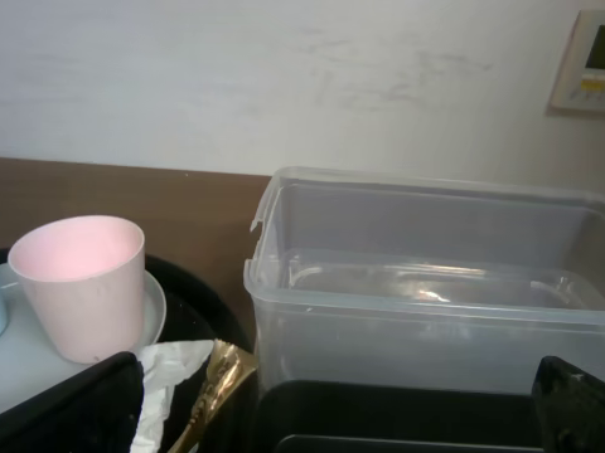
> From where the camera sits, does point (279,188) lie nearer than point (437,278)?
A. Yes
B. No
A
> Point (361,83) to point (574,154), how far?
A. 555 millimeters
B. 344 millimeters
B
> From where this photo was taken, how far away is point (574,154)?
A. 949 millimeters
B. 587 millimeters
B
